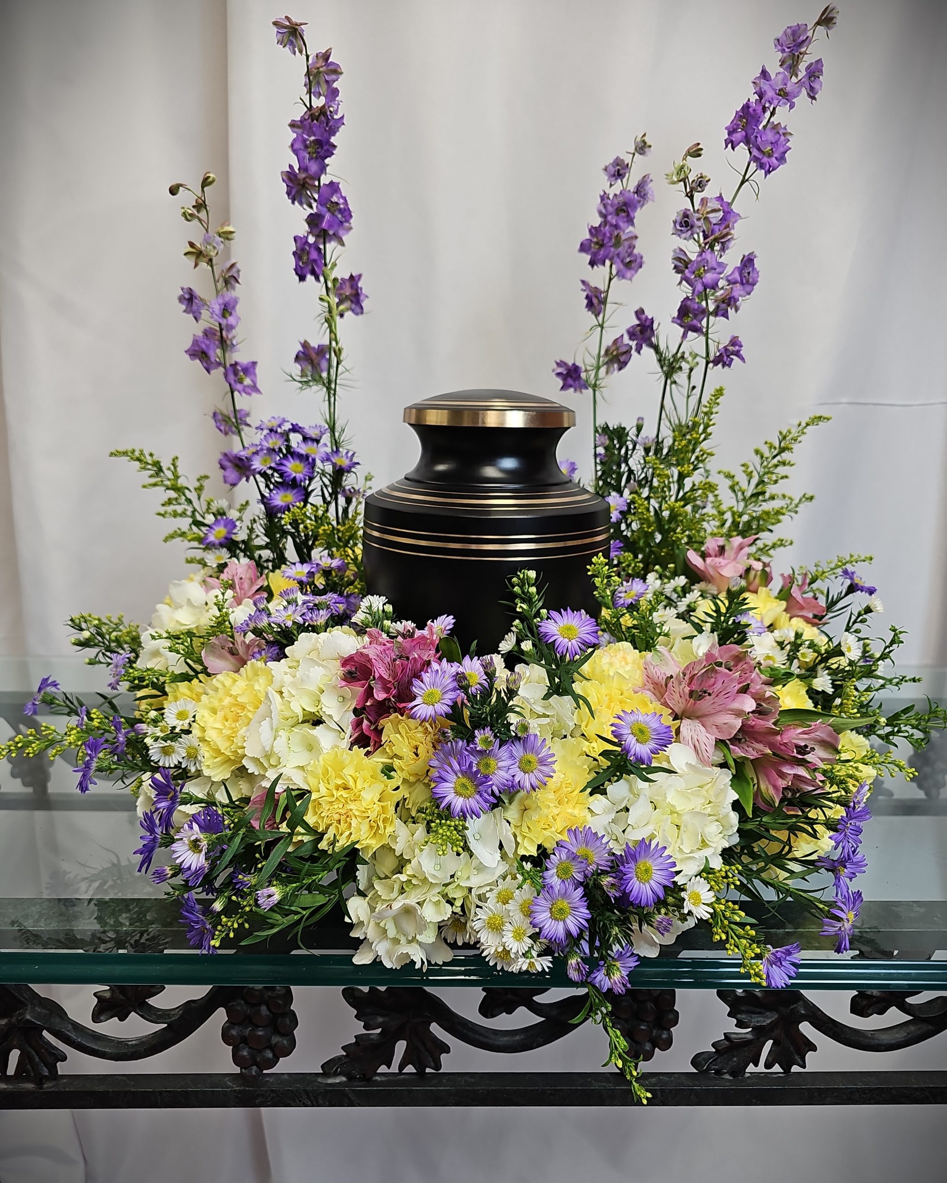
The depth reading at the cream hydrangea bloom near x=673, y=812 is 32.0 inches.
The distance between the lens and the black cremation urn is 35.5 inches.
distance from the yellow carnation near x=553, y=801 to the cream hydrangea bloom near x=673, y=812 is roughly 2.9 inches
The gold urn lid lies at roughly 36.0 inches from the camera.
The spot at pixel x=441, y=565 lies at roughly 35.9 inches from the camera.
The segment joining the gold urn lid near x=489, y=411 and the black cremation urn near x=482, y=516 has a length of 2.9 inches.
